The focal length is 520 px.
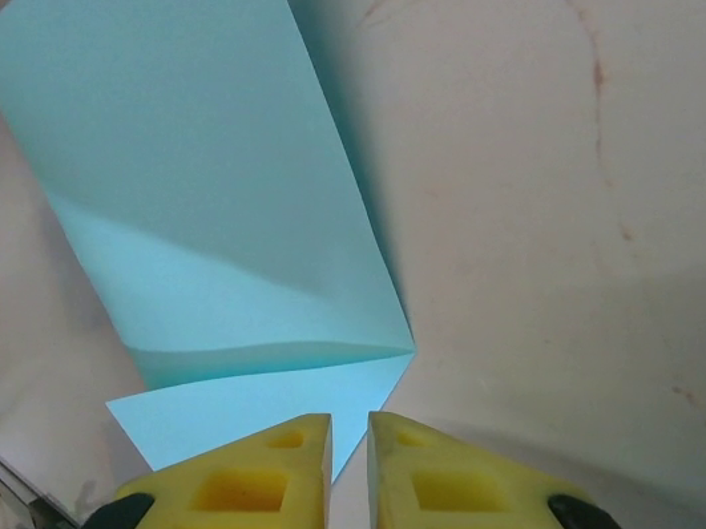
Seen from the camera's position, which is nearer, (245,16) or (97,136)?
(245,16)

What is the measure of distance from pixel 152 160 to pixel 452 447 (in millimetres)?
91

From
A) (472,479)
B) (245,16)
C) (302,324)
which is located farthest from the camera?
(302,324)

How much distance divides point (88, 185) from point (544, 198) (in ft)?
0.363

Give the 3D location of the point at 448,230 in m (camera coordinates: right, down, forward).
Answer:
(0.018, -0.006, 0.097)

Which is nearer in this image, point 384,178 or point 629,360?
point 629,360

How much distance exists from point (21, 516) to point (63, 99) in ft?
1.852

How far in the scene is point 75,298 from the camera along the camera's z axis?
0.249m

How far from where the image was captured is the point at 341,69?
104 millimetres

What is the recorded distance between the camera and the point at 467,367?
10.3cm

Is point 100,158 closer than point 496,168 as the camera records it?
No

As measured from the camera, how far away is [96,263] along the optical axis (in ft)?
0.474

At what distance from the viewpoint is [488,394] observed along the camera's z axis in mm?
101

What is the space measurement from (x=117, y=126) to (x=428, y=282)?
8.0 cm

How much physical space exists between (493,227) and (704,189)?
0.102 ft

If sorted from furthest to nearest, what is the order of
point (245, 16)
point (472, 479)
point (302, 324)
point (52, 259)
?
1. point (52, 259)
2. point (302, 324)
3. point (245, 16)
4. point (472, 479)

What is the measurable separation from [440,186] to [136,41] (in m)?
0.072

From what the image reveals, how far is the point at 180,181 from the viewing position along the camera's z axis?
0.120 metres

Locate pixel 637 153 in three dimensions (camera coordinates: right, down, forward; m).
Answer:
(0.040, -0.016, 0.073)

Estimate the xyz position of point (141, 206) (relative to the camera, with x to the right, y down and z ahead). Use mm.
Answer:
(-52, -14, 128)

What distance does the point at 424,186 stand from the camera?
9.8 cm

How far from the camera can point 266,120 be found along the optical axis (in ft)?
0.349

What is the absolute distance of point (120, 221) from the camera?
0.435ft
